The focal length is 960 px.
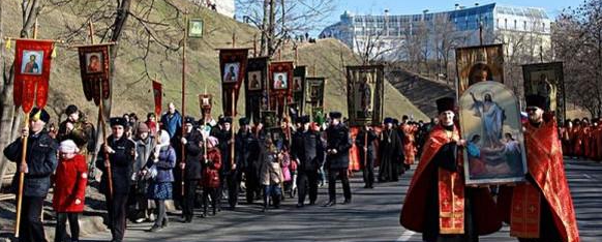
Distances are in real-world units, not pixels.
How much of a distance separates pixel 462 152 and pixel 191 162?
248 inches

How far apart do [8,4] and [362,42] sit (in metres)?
24.8

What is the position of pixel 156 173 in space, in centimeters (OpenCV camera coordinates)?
(-224, 81, 1496)

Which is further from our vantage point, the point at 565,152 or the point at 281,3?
the point at 565,152

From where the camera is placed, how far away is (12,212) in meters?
15.1

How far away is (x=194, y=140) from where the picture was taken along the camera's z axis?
16.6 meters

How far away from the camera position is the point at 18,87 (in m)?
13.1

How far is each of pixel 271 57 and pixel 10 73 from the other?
43.5ft

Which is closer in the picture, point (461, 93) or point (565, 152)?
point (461, 93)

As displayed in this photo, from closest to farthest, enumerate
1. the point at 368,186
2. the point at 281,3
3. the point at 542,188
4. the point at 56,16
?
1. the point at 542,188
2. the point at 368,186
3. the point at 281,3
4. the point at 56,16

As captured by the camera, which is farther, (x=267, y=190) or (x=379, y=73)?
(x=379, y=73)

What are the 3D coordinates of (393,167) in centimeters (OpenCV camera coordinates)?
(267, 133, 2785)

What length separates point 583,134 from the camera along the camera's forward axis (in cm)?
4551

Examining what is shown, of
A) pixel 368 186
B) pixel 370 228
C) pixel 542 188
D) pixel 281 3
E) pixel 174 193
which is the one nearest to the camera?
pixel 542 188

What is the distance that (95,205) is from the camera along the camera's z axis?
17.0 m

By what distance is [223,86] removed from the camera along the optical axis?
66.8 feet

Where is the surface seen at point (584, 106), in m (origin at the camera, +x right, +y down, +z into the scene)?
(22.18, -1.17, 75.45)

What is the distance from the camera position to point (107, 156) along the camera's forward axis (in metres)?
13.6

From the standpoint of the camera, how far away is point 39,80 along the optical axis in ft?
43.1

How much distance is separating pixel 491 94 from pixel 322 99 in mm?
22654

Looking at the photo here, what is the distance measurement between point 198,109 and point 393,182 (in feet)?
74.8

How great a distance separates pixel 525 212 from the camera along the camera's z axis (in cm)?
1138

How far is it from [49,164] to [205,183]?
5614 mm
